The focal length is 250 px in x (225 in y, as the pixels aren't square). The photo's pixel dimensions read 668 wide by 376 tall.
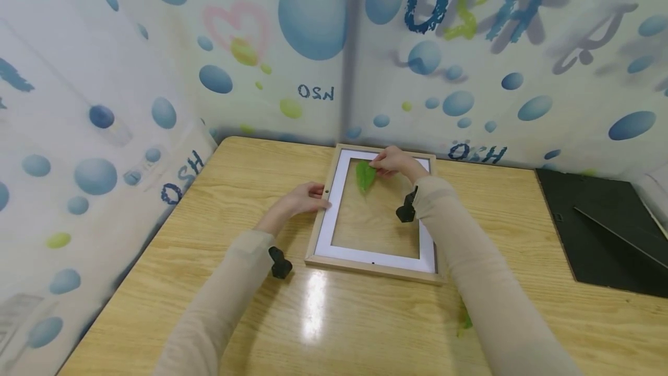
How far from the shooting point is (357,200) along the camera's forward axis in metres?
0.536

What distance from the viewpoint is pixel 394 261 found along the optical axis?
43.2 cm

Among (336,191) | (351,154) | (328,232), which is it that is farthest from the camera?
(351,154)

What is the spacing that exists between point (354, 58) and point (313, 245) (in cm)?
38.6

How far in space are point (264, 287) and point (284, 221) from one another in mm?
127

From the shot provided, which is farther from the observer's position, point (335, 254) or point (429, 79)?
point (429, 79)

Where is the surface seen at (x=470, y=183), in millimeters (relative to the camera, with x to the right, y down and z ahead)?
(307, -11, 580)

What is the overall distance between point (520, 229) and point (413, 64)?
420 millimetres

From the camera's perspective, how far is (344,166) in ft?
1.871

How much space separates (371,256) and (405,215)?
100 millimetres

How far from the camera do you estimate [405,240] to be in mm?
472

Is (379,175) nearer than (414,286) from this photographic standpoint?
No

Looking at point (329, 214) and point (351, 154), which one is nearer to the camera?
point (329, 214)

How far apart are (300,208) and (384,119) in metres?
0.310

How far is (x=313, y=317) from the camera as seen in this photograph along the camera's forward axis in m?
0.384

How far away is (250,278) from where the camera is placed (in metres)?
0.322

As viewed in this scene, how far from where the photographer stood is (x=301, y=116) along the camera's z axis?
586 mm

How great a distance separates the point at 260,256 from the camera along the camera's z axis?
1.115 feet

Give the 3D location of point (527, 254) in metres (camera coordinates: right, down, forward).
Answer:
(0.350, 0.139, 0.461)

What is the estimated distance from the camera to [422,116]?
0.554 meters

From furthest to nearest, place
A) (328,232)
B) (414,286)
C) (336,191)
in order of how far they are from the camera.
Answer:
1. (336,191)
2. (328,232)
3. (414,286)

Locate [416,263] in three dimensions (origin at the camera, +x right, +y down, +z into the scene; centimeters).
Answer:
(13.3, 14.7, 43.0)

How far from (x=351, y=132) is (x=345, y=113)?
5.9cm
